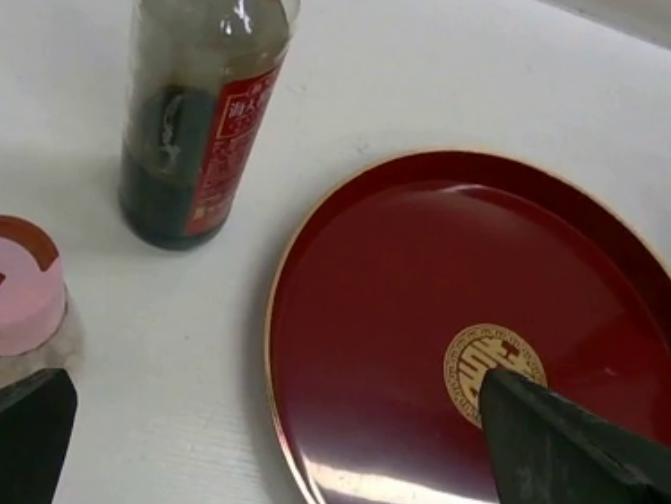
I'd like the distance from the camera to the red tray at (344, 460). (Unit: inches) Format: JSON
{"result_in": 14.6}
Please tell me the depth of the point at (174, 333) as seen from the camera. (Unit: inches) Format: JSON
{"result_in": 14.9}
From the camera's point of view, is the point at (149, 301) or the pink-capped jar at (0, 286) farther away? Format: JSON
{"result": "point at (149, 301)"}
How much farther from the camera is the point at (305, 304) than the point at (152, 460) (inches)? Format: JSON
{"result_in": 2.5}
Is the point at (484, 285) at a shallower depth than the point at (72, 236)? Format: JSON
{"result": false}
